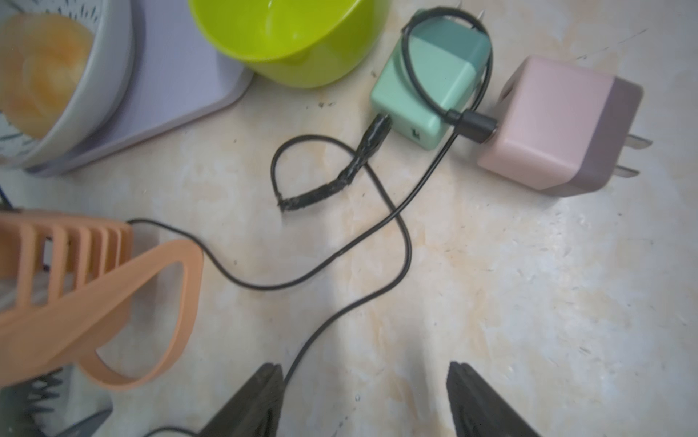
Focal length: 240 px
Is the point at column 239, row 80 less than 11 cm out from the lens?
nope

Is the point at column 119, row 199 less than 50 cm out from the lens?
yep

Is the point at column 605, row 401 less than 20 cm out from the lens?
yep

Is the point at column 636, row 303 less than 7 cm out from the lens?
nope

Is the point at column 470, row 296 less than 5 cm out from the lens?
nope

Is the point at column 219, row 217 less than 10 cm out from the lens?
nope

